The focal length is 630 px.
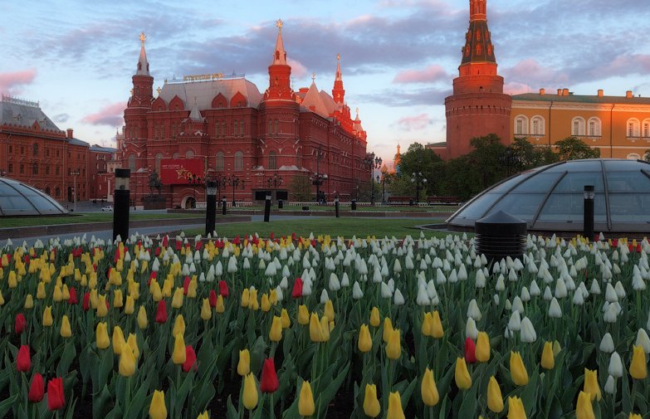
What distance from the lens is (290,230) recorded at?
1798 cm

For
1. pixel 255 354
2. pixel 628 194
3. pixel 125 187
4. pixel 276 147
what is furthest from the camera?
pixel 276 147

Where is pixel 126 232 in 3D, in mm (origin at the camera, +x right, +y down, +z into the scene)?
(-2966, 348, 9424)

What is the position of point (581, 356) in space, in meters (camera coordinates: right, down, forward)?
(1.29, 0.74, 3.20)

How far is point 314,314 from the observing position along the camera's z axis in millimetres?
2830

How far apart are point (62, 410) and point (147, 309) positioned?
1.42 m

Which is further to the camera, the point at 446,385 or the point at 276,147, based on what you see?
the point at 276,147

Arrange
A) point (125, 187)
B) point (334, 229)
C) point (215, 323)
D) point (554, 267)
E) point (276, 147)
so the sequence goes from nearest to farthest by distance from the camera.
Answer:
point (215, 323) → point (554, 267) → point (125, 187) → point (334, 229) → point (276, 147)

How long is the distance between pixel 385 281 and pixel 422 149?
227ft

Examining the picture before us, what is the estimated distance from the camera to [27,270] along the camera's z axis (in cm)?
554

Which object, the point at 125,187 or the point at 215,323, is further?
the point at 125,187

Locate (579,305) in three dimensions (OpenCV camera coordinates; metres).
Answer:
(1.55, 0.59, 3.88)

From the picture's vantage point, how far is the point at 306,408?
1.96 metres

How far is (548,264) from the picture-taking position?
5.92 metres

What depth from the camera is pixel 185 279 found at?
16.7ft

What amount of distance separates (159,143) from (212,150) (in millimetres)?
6806

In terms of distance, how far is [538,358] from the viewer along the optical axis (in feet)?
10.6

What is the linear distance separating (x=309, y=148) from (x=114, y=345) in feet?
248

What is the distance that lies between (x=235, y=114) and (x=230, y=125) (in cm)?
156

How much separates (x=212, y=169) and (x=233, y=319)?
74.0 metres

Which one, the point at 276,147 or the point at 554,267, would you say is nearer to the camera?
the point at 554,267

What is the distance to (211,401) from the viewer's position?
3092 mm

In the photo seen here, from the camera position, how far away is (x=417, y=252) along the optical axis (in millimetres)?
7065
